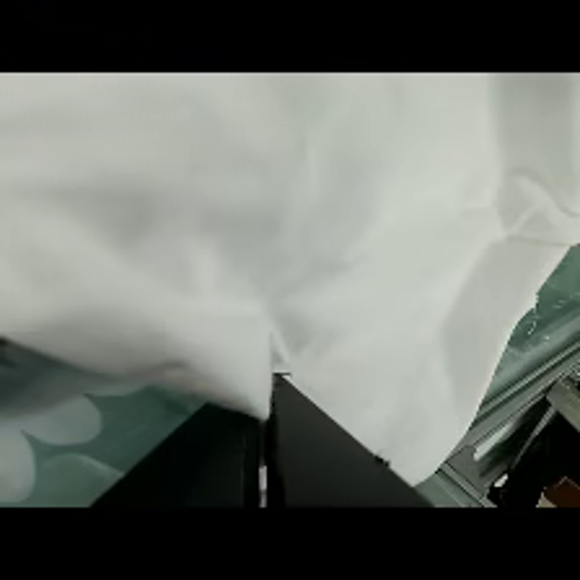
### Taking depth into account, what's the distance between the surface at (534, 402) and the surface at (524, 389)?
~4.6 cm

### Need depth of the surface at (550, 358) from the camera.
~46.0 cm

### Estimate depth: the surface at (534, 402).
~48.3 cm

